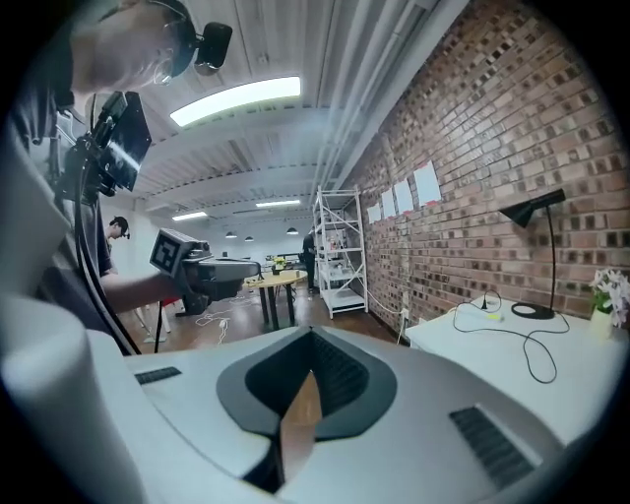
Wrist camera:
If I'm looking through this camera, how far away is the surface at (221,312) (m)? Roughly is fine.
2.4 m
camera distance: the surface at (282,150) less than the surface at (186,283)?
No
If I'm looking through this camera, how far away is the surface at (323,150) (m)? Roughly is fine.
2.0 m
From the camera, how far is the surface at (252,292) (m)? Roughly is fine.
3.7 m
